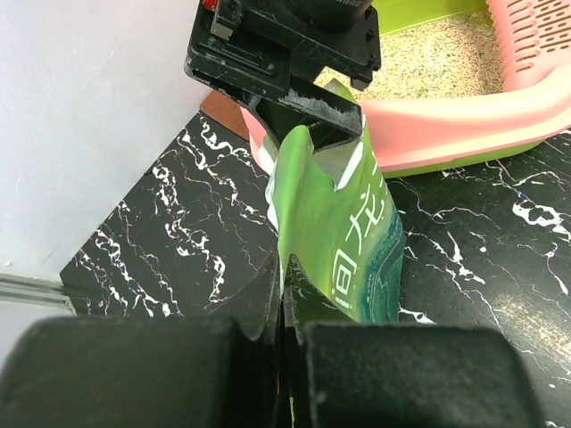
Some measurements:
Input: From the camera's viewpoint, is point (53,160) closer in than point (272,316)?
[1] Yes
[2] No
Output: [2] No
Input: Find the depth of point (298,99).
[1] 9 cm
[2] 18 cm
[3] 35 cm
Output: [2] 18 cm
Input: I'd like the distance from the camera to point (184,125).
[1] 567 cm
[2] 132 cm
[3] 63 cm
[4] 273 cm
Output: [3] 63 cm
Input: Not the pixel distance, the real one: how far is point (53,160) from point (547,243)?
[1] 65 cm
[2] 129 cm
[3] 91 cm
[4] 46 cm
Output: [1] 65 cm
